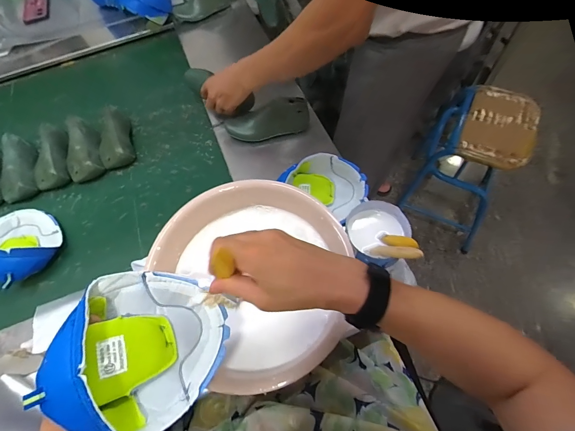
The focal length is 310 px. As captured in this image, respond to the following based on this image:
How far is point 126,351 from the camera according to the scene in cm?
30.7

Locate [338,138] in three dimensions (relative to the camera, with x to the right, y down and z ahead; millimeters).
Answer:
(136, -207, 829)

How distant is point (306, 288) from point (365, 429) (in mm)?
308

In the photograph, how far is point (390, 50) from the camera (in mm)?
594

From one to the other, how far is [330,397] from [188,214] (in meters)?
0.376

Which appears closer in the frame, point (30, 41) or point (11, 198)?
point (11, 198)

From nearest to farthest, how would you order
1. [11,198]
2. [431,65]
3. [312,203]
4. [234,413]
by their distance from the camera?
1. [312,203]
2. [234,413]
3. [431,65]
4. [11,198]

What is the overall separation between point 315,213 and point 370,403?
0.977ft

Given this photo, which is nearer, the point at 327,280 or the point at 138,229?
the point at 327,280

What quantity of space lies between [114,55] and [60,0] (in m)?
0.372

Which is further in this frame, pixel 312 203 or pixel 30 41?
pixel 30 41

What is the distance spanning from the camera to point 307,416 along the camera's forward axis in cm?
47.2

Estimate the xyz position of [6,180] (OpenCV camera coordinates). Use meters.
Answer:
(-0.666, -0.084, 0.734)

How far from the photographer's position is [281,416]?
48.0cm

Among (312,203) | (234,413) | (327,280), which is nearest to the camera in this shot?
(327,280)

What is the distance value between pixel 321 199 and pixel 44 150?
686 millimetres

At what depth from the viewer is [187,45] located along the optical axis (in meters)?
1.013

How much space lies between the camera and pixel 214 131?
768 millimetres

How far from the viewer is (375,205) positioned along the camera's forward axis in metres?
0.523

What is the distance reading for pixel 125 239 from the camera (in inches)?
26.62

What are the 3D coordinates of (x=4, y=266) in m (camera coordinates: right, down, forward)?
(-0.539, 0.098, 0.592)

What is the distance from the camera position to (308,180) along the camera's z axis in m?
0.613

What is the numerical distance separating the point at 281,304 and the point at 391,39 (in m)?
0.523
